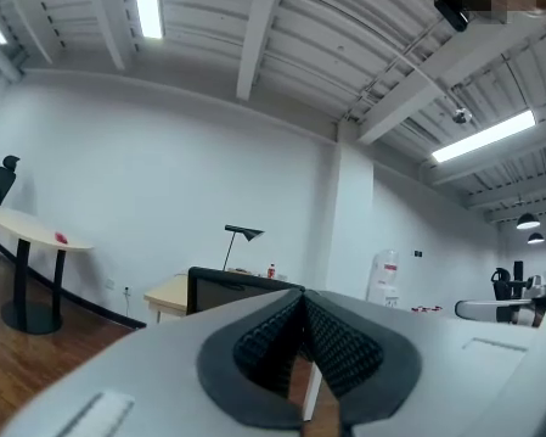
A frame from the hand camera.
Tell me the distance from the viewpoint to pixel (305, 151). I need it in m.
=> 2.22 m
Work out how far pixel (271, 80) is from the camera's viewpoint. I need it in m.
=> 1.94 m
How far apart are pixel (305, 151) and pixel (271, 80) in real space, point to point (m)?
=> 1.03 m
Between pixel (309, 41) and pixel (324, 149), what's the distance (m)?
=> 1.33 m
